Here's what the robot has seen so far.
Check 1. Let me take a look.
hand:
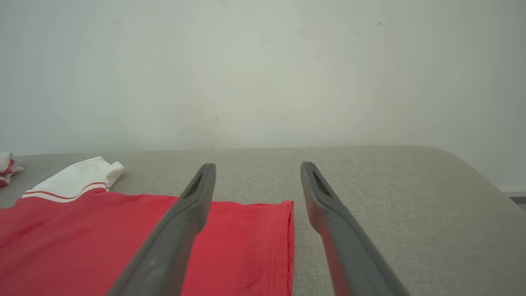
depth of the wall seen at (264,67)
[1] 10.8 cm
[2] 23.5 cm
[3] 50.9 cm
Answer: [3]
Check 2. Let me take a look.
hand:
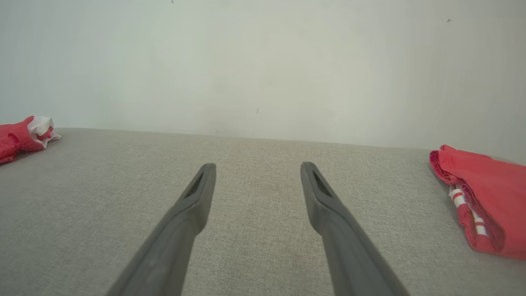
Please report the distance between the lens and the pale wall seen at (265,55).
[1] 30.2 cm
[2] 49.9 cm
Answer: [2]
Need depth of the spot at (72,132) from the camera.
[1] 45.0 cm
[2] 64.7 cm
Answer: [1]
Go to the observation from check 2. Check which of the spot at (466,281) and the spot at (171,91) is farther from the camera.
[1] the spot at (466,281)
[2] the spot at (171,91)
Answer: [2]
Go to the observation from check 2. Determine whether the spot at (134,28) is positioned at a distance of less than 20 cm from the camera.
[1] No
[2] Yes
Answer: [1]
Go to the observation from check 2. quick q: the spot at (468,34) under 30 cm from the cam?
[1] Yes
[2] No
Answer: [2]
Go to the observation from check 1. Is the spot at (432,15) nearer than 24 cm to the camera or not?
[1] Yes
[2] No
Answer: [2]
